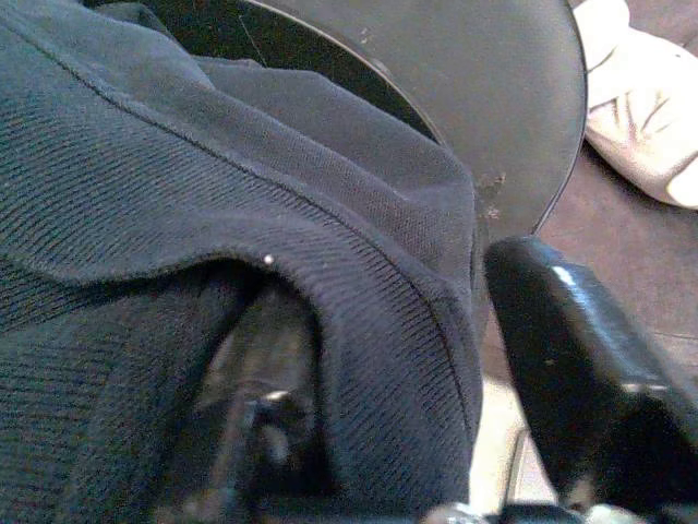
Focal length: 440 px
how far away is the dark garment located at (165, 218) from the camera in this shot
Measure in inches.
Roughly 3.2in.

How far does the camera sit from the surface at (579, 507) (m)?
About 0.064m from the camera.

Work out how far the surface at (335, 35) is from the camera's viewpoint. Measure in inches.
About 10.4in from the camera.

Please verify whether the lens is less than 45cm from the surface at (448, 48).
Yep.

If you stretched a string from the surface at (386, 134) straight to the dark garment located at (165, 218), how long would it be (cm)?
About 9.3cm, straight-line.

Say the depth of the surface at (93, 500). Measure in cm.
It's 6.0cm away.

